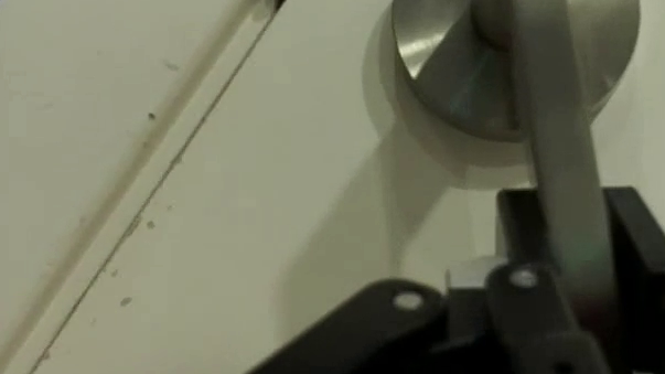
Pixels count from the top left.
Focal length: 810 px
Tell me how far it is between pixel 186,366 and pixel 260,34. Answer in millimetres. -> Looks like 100 mm.
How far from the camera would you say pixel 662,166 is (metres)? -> The camera is 0.217 m from pixel 662,166.
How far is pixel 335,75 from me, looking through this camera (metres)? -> Roughly 0.242 m.
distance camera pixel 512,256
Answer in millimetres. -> It's roughly 140 mm from the lens.
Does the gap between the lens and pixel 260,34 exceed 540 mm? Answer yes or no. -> no
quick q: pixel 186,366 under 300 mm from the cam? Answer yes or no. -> yes
